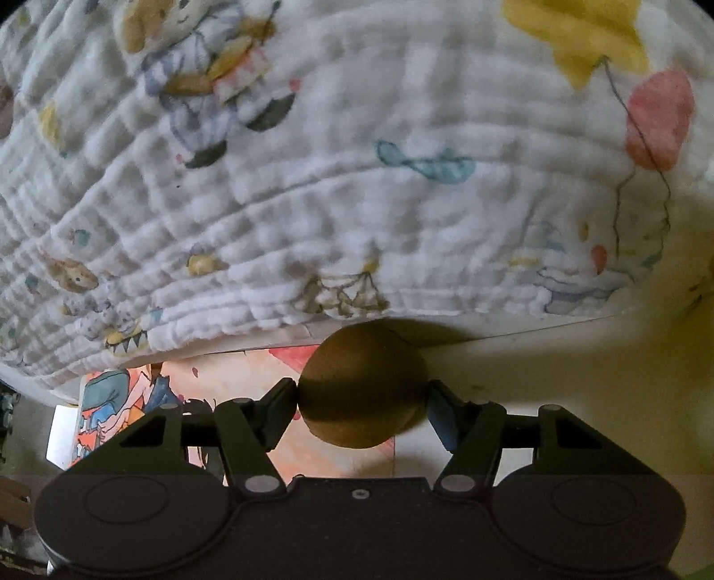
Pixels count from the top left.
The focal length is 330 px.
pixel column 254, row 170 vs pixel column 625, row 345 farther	pixel column 625, row 345
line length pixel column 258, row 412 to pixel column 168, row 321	7.1 centimetres
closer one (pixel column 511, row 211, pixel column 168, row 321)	pixel column 511, row 211
